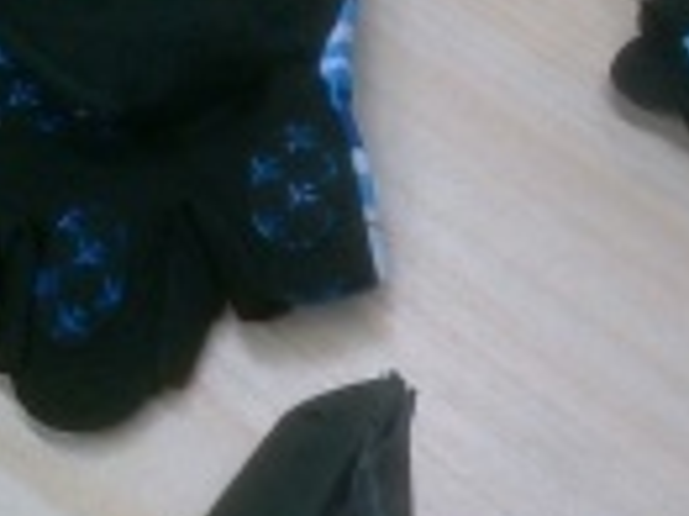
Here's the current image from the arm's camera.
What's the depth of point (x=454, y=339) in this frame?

Around 15.8cm

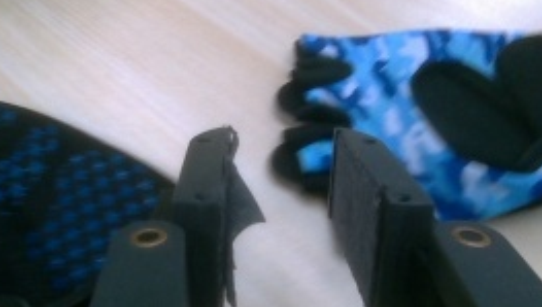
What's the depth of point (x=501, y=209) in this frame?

Around 14.6cm

